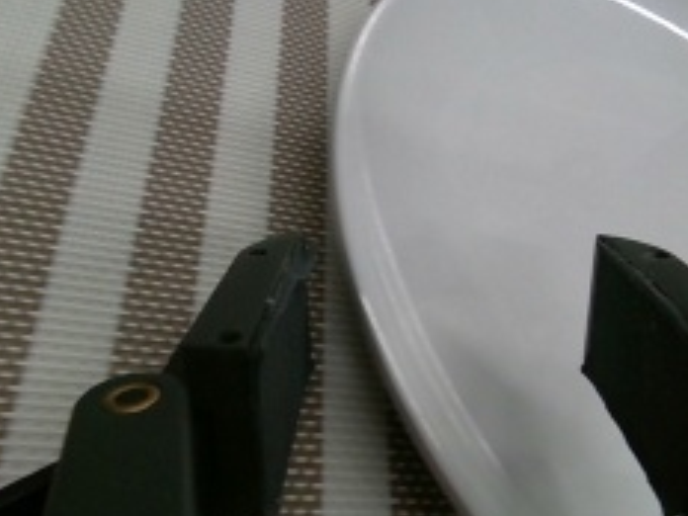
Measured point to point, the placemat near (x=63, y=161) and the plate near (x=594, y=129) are 12.7 cm apart.
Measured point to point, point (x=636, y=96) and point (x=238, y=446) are 15.7 cm apart.
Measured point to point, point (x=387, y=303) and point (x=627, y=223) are 8.2 cm apart.
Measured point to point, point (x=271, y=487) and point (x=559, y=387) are 6.8 cm apart.
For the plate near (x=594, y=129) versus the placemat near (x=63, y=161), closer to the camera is the placemat.
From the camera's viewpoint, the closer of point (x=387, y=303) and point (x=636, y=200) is point (x=387, y=303).
